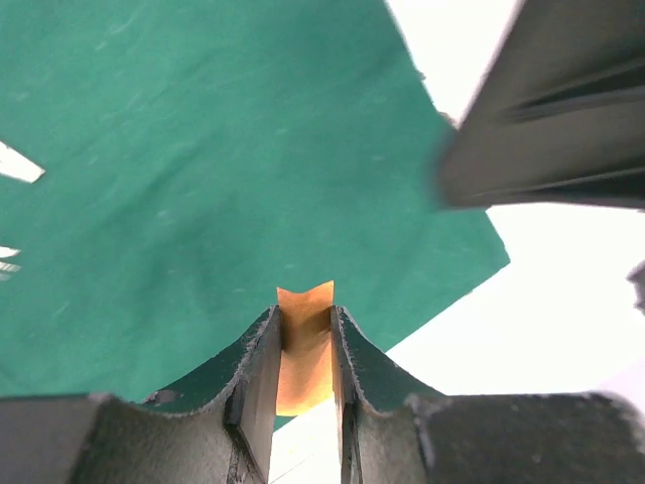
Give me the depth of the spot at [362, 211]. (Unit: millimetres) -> 238 mm from the camera.
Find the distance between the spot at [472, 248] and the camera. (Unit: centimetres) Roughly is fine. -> 27 cm.
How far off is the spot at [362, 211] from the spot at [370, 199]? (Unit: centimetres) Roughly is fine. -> Best guess: 1 cm.
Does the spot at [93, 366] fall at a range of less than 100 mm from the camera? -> no
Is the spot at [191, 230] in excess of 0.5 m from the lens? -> no
